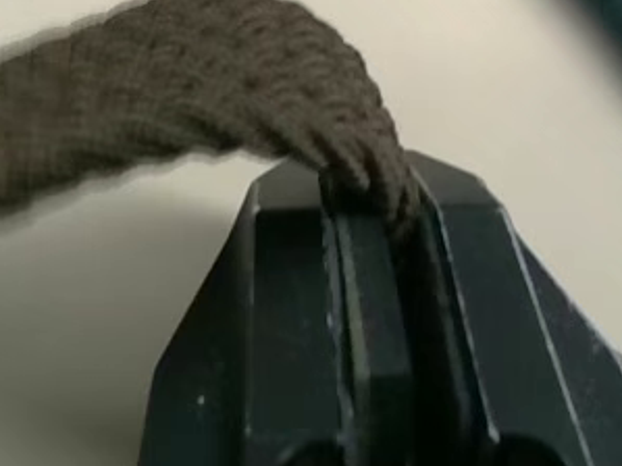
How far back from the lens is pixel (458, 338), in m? roughly 0.064 metres
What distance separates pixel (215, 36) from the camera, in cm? roughly 7.7 centimetres
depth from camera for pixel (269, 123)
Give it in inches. roughly 2.8 inches
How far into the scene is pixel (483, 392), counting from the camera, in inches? roughly 2.4 inches
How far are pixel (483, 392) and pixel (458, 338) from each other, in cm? roughly 0.5 centimetres
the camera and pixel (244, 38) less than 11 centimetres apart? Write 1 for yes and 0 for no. 1
